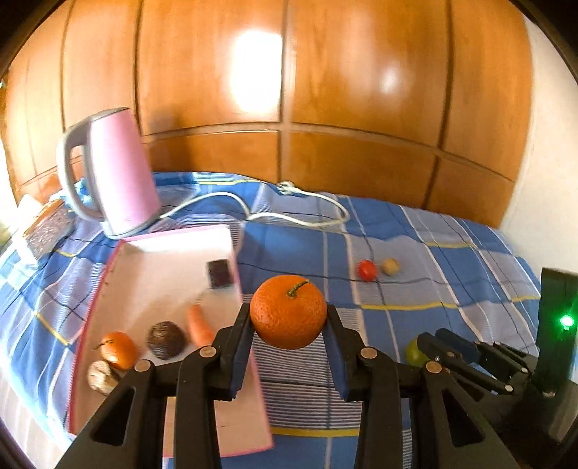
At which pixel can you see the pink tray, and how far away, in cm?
[173,253], 30.4 cm

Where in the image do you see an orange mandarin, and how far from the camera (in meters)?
(288, 311), 0.096 meters

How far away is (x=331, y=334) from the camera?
93 mm

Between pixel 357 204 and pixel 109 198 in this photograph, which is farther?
pixel 357 204

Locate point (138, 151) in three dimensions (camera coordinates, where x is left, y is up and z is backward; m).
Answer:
(0.265, 0.177, -0.301)

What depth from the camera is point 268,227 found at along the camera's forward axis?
13.69 inches

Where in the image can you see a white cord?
[285,216]

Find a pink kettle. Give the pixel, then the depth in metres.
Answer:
(112, 173), 0.271 metres

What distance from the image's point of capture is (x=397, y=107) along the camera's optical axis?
0.368 metres

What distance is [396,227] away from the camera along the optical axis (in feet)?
1.265

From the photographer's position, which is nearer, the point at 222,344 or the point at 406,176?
the point at 222,344

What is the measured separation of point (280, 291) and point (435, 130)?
21.63 inches

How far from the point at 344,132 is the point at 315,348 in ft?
1.404

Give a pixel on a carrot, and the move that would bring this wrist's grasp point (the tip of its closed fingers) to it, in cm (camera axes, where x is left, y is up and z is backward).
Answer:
[199, 325], offset (8.4, -3.7, -6.4)

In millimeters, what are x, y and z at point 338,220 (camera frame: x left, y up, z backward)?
(-96, 56, -403)

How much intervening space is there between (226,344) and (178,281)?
0.704 feet

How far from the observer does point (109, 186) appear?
27.6cm

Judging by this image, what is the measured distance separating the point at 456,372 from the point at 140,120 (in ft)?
2.325

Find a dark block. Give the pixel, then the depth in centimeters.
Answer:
(219, 273), 24.2 centimeters

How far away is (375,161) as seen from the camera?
45.3 centimetres

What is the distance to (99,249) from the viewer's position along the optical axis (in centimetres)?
31.0

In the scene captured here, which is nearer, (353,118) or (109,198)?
(109,198)

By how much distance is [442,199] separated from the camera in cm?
48.5
